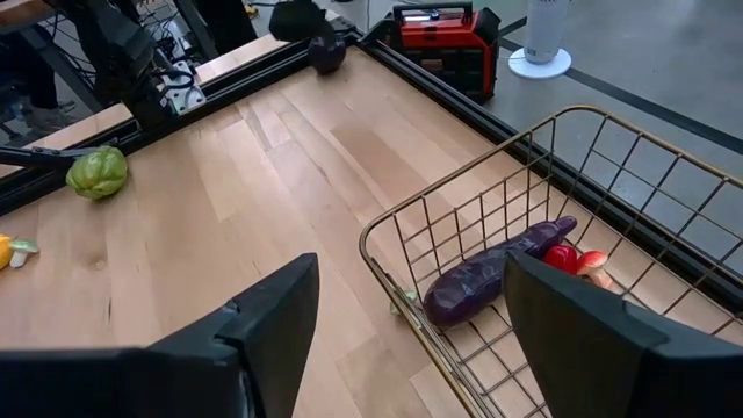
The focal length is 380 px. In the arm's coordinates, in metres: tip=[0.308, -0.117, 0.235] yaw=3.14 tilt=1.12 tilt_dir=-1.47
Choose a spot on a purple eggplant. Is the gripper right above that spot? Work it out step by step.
Purple eggplant: pixel (468, 288)
Going straight down, the gripper lands: below the image
Error right in the image: about 0.032 m
Error up in the image: about 0.105 m
Image right, in the arm's axes = (cos(yaw), sin(yaw)) = (cos(3.14), sin(3.14)) = (-1.000, 0.002)
Image up, in the arm's axes = (-sin(yaw), cos(yaw)) = (-0.002, -1.000)
Move = error right * image right + error up * image up = 0.032 * (-1.000, 0.002) + 0.105 * (-0.002, -1.000) = (-0.032, -0.105) m
Target = tip + move = (0.308, -0.117) + (-0.032, -0.105) = (0.276, -0.222) m
Length of the move = sqrt((-0.032)^2 + (-0.105)^2) = 0.110 m
Lined up (within 0.02 m)? 0.110 >= 0.02, so no
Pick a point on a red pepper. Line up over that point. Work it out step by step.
Red pepper: pixel (561, 257)
Going straight down, the gripper lands: below the image
Error right in the image: about 0.117 m
Error up in the image: about 0.134 m
Image right, in the arm's axes = (cos(yaw), sin(yaw)) = (cos(3.14), sin(3.14)) = (-1.000, 0.002)
Image up, in the arm's axes = (-sin(yaw), cos(yaw)) = (-0.002, -1.000)
Move = error right * image right + error up * image up = 0.117 * (-1.000, 0.002) + 0.134 * (-0.002, -1.000) = (-0.117, -0.134) m
Target = tip + move = (0.308, -0.117) + (-0.117, -0.134) = (0.191, -0.251) m
Length of the move = sqrt((-0.117)^2 + (-0.134)^2) = 0.178 m
Lined up before the move (within 0.02 m)? 0.178 >= 0.02, so no
